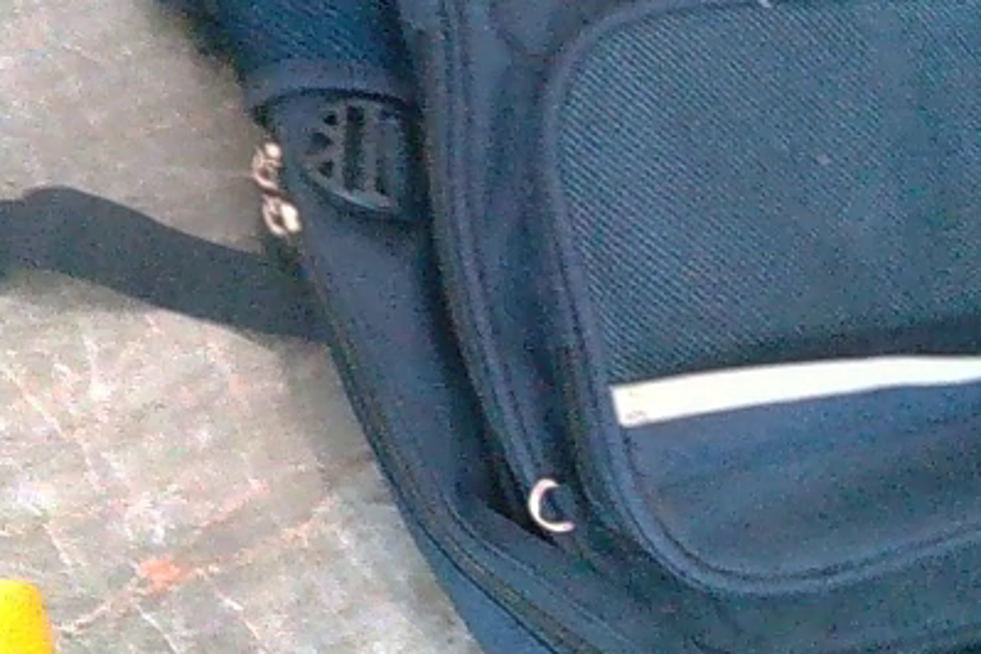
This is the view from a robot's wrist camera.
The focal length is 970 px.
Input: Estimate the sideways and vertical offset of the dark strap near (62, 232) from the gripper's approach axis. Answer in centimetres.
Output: left: 14.1, then down: 5.1
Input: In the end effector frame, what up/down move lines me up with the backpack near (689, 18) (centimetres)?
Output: up: 1.5
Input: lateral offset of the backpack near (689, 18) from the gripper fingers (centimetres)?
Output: right: 4.3
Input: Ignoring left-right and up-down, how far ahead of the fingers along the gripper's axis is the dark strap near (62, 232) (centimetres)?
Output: 19.5
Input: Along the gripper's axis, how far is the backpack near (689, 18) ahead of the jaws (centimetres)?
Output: 19.0
